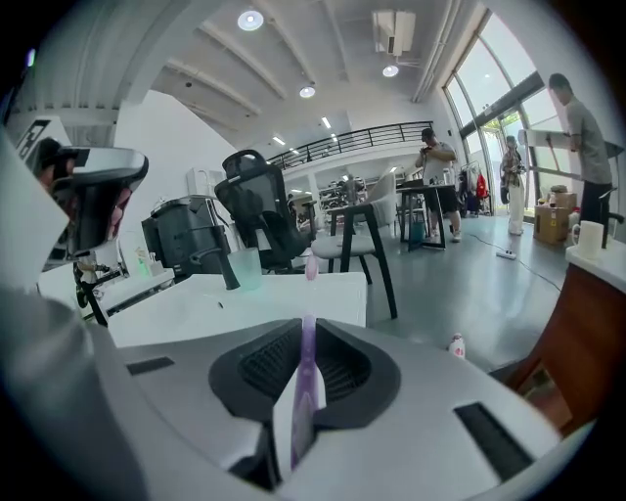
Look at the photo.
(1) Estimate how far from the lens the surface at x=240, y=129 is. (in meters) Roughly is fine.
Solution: 4.89 m
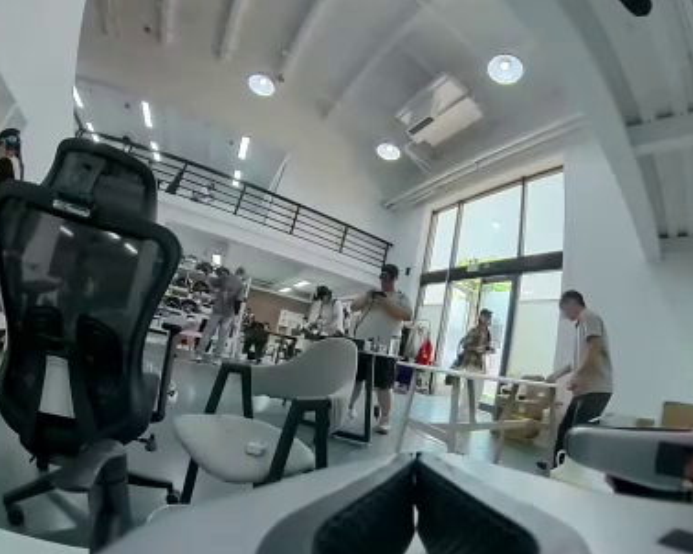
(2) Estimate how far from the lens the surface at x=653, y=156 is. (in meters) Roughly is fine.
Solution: 1.28 m
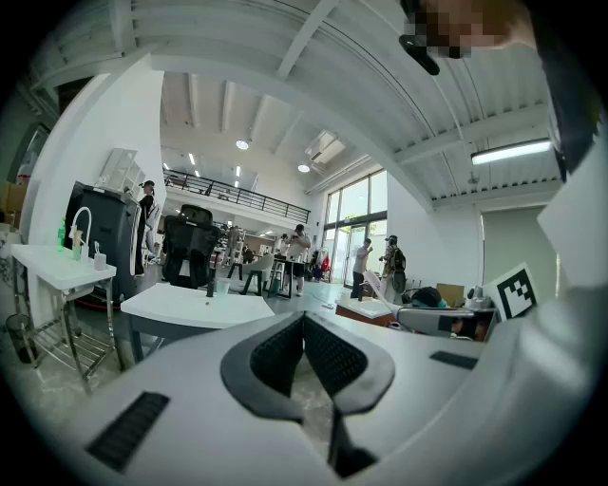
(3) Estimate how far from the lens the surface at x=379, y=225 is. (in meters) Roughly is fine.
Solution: 4.31 m
